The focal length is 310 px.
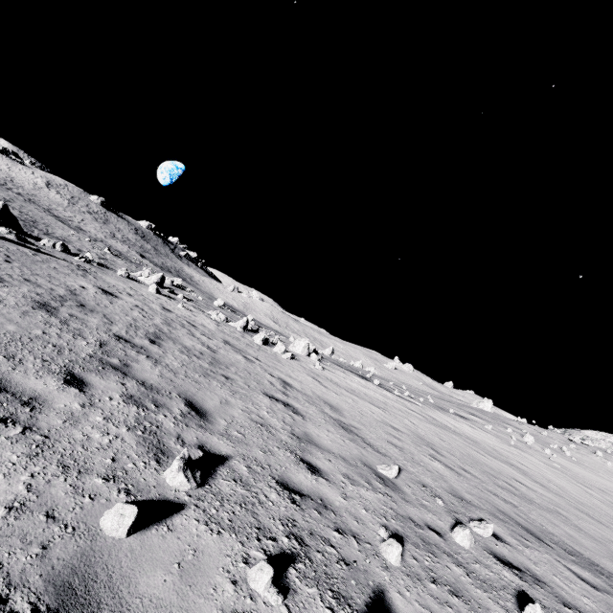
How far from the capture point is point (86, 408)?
416 cm

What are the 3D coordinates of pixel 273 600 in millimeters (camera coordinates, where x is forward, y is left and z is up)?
(2635, 284, -2524)

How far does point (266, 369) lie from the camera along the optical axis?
11828 millimetres

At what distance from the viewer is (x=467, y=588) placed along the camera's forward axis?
4.10 m

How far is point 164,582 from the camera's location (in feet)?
7.84

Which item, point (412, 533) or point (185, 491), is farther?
point (412, 533)

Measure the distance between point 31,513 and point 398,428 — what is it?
11.3m

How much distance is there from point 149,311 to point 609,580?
621 inches

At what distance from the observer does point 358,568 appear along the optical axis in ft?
11.6

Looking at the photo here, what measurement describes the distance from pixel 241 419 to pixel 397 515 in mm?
3294

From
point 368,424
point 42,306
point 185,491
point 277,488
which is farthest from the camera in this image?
point 368,424

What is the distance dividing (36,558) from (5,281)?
343 inches

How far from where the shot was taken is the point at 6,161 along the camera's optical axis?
66.6m

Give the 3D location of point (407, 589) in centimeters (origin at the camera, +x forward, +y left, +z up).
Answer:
(356, -117, -329)

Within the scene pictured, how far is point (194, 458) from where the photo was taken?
4180 millimetres

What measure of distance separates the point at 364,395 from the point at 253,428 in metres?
10.4

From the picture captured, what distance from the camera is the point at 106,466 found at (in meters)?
3.29

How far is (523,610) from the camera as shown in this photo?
4.09m

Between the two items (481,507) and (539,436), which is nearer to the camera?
(481,507)

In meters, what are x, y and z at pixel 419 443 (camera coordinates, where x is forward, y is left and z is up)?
(10.81, -3.97, -4.85)

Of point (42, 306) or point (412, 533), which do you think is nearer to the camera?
point (412, 533)

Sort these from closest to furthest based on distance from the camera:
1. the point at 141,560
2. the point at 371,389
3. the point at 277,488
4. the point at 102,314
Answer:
the point at 141,560
the point at 277,488
the point at 102,314
the point at 371,389

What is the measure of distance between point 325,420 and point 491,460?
9575 millimetres
